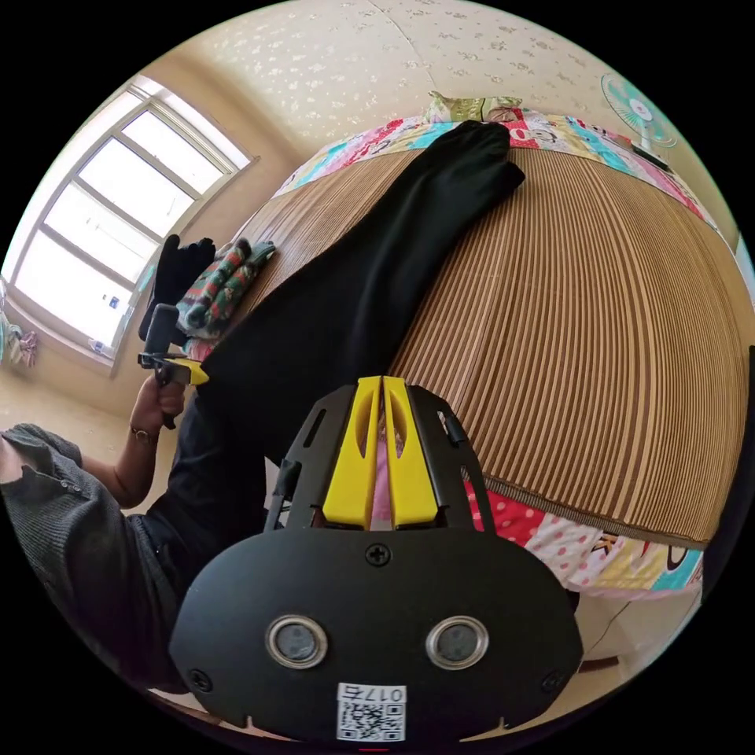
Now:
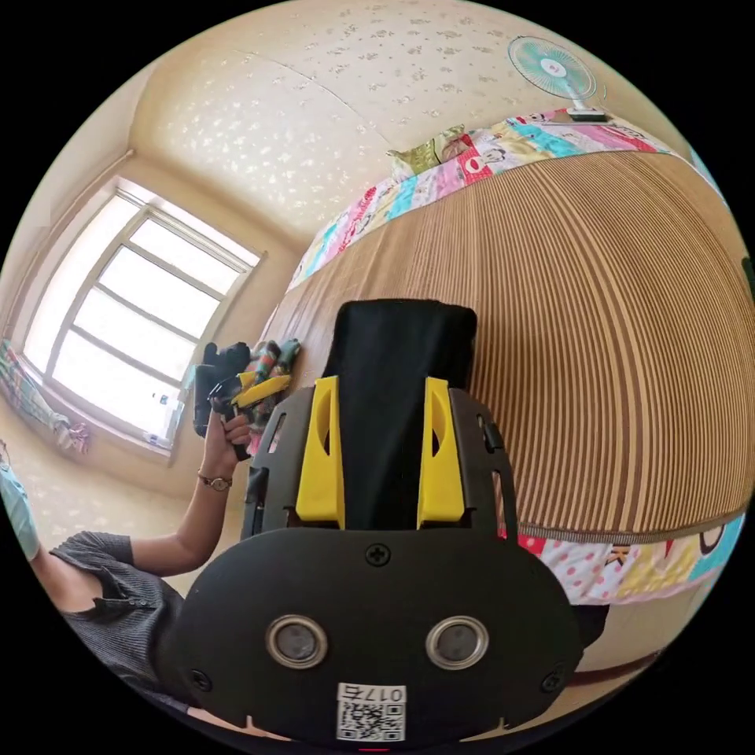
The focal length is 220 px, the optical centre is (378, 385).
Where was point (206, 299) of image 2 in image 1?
[181, 196]
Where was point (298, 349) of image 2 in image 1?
[272, 253]
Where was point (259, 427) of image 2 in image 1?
[209, 335]
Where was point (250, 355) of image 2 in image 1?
[215, 255]
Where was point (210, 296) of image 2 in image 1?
[185, 194]
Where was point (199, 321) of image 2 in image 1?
[168, 220]
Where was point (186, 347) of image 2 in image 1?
[149, 247]
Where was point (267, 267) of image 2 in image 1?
[256, 171]
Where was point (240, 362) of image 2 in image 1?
[202, 259]
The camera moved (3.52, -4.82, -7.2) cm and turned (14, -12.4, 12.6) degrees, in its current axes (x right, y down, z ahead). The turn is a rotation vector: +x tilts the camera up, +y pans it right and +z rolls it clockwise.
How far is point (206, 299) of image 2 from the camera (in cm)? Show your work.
Same point in image 1: (181, 196)
Lens distortion: too large to triangulate
Depth by eye ≈ 167.9 cm
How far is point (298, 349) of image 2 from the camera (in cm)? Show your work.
Same point in image 1: (272, 253)
Lens distortion: too large to triangulate
Depth by eye ≈ 81.1 cm
